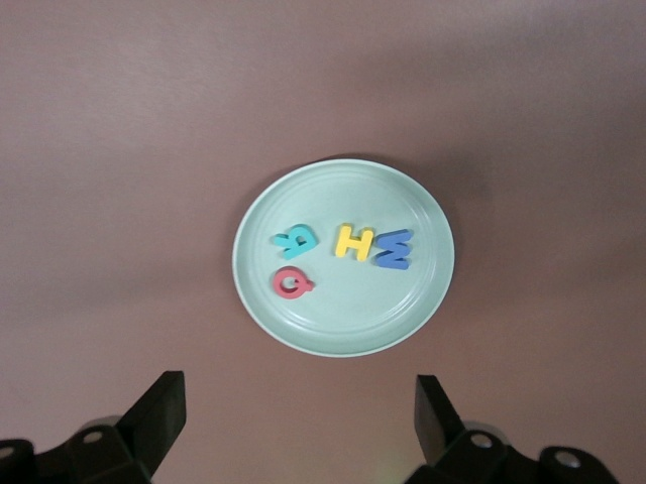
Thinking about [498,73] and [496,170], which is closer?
[498,73]

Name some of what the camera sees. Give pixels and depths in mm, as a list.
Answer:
- blue letter [394, 249]: 366 mm
- teal letter [295, 240]: 358 mm
- mint green plate [344, 320]: 401 mm

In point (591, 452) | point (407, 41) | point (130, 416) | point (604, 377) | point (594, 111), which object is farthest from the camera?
point (591, 452)

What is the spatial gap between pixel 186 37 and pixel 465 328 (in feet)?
1.242

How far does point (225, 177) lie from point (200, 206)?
0.119ft

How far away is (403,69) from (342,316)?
23.5cm

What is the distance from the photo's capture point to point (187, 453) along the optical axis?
482 mm

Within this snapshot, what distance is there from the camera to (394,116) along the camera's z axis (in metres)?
0.329

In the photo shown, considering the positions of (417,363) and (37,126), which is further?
(417,363)

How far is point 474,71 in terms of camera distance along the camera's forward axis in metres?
0.316

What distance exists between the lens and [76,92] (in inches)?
12.31

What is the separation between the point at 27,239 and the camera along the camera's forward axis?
1.187 feet

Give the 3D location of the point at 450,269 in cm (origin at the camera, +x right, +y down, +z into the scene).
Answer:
(11.3, 2.1, 35.5)

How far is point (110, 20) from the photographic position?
293 mm

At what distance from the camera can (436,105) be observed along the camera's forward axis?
32.6cm

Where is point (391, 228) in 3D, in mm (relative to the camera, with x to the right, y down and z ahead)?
(60, -17, 363)

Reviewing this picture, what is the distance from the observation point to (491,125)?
0.334 m

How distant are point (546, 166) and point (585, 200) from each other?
55 mm
